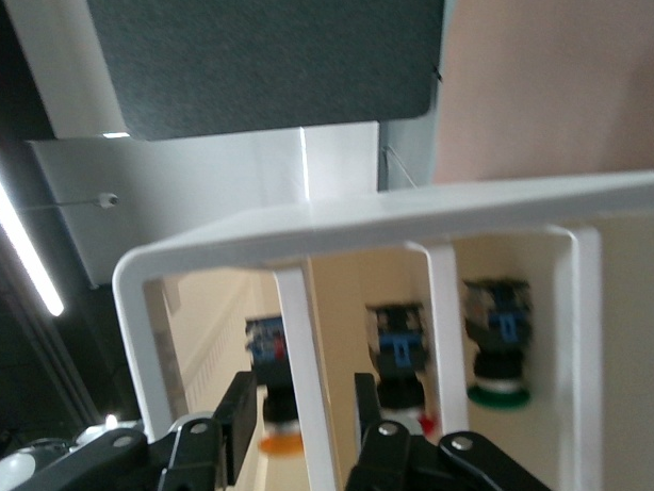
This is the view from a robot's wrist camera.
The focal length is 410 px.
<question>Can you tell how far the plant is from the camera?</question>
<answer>no plant in this image</answer>
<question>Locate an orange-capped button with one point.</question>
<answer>column 274, row 405</answer>
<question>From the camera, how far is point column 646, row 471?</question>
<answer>247 millimeters</answer>
